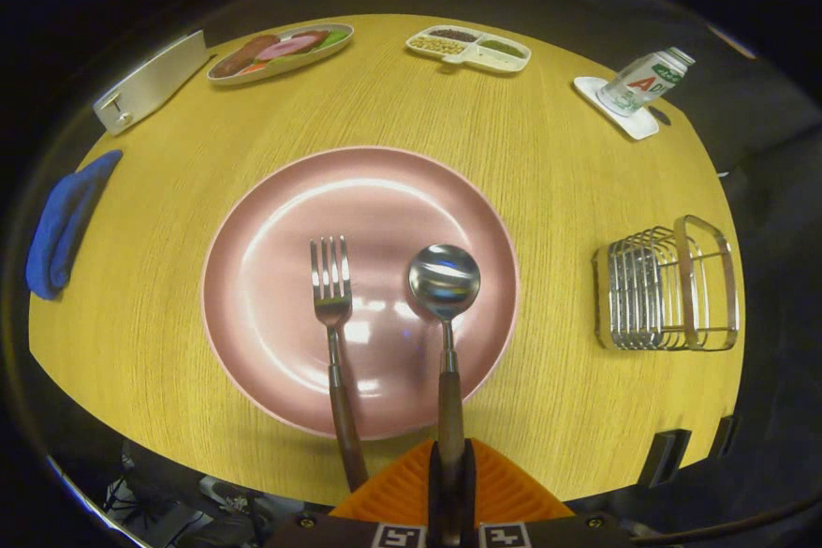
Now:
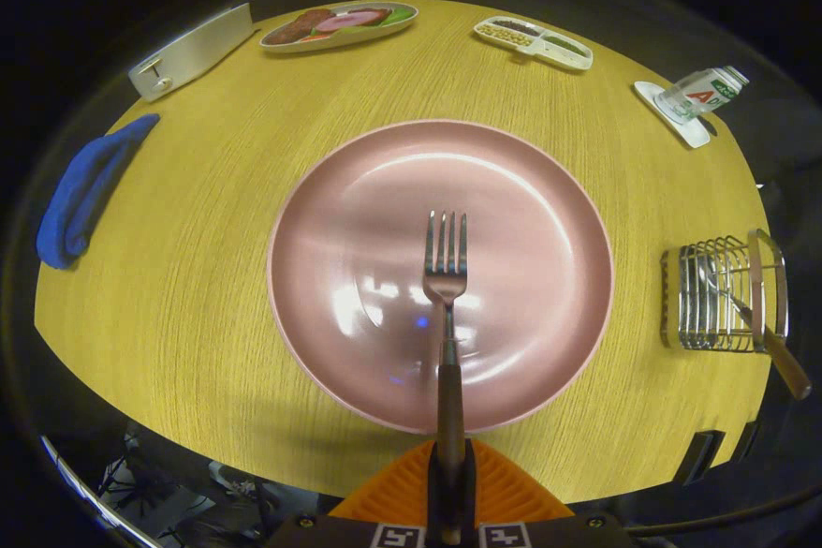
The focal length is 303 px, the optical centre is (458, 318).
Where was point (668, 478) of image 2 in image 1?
[631, 480]
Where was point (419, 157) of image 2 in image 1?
[330, 185]
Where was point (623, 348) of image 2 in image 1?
[550, 353]
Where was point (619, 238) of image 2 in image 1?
[541, 242]
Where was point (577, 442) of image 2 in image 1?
[510, 448]
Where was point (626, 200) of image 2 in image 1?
[551, 203]
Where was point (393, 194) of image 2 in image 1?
[307, 222]
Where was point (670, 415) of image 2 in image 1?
[620, 417]
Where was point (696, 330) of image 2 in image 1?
[628, 329]
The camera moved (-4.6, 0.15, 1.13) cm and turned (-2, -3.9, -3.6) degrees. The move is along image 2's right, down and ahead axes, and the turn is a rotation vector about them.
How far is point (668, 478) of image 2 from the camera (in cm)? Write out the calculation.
In image 1: (631, 480)
Lens distortion: too large to triangulate
Depth by eye ≈ 23.9 cm
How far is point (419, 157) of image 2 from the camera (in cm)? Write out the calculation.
In image 1: (330, 185)
Lens distortion: too large to triangulate
Depth by eye ≈ 17.1 cm
